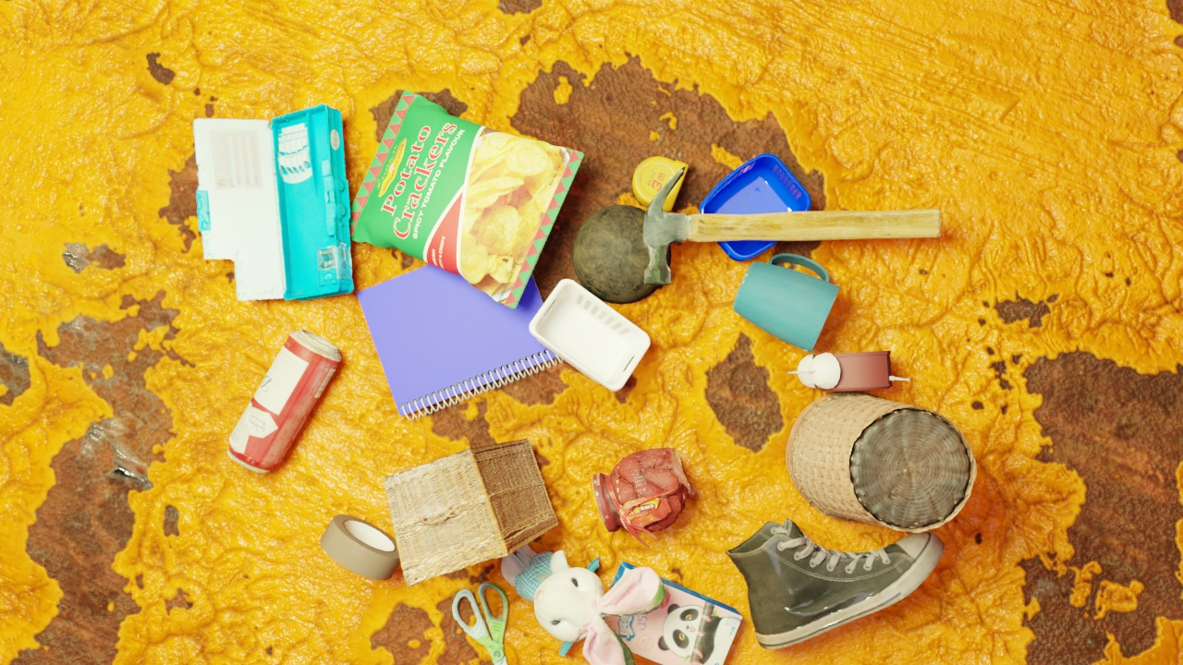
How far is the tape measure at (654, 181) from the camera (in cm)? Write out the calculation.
Endpoints: (660, 155), (646, 205)
Actual span ~ 6.2 cm
Span in the image = sqrt((660 - 646)**2 + (205 - 155)**2) = 52 px
Focal length ~ 850 px
Depth = focal length * actual span / span in the image = 850 * 6.2 / 52 = 101.3 cm
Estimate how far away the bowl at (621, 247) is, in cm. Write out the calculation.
Endpoints: (616, 204), (616, 303)
Actual span ~ 11.7 cm
Span in the image = 303 - 204 = 99 px
Depth = focal length * actual span / span in the image = 850 * 11.7 / 99 = 100.5 cm
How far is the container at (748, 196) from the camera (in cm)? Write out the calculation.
Endpoints: (720, 247), (798, 180)
Actual span ~ 12.1 cm
Span in the image = sqrt((798 - 720)**2 + (247 - 180)**2) = 103 px
Depth = focal length * actual span / span in the image = 850 * 12.1 / 103 = 99.9 cm
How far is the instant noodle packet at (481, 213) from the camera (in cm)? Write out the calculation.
Endpoints: (374, 155), (551, 231)
Actual span ~ 22.7 cm
Span in the image = sqrt((551 - 374)**2 + (231 - 155)**2) = 193 px
Depth = focal length * actual span / span in the image = 850 * 22.7 / 193 = 100.0 cm
